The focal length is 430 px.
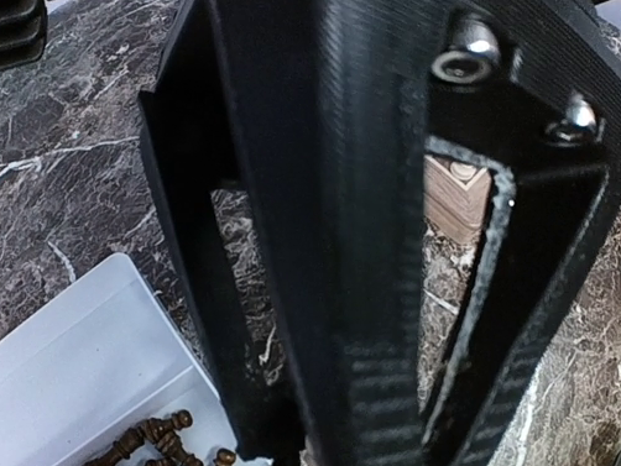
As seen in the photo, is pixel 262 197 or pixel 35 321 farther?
pixel 35 321

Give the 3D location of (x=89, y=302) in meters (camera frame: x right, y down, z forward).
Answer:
(-0.138, 0.042, 0.239)

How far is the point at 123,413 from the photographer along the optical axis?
0.724ft

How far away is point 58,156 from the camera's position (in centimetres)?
30.6

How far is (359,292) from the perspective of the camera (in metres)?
0.036

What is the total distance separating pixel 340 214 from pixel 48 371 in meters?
0.274

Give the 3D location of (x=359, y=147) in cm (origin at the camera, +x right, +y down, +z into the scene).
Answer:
(0.4, -0.7, 3.2)

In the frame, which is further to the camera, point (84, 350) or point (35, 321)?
point (84, 350)

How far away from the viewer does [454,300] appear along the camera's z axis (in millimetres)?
257

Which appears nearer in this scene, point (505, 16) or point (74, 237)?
point (505, 16)

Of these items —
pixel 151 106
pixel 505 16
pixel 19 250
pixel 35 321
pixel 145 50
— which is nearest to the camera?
pixel 505 16

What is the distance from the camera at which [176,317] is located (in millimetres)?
250

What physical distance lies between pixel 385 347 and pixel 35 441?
0.906 ft

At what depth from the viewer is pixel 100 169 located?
300mm

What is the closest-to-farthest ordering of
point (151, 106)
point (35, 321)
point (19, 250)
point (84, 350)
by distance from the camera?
point (151, 106)
point (35, 321)
point (84, 350)
point (19, 250)

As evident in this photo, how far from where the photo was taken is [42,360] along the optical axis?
0.231 metres

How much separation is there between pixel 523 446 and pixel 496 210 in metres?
0.227

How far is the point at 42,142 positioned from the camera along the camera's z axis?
0.314 metres

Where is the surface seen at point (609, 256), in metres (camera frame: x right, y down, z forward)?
(0.229, 0.017, 0.270)

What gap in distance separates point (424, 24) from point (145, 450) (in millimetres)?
252

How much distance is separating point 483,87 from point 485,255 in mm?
28

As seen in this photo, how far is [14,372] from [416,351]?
29.1cm

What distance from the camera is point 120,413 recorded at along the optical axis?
221 millimetres
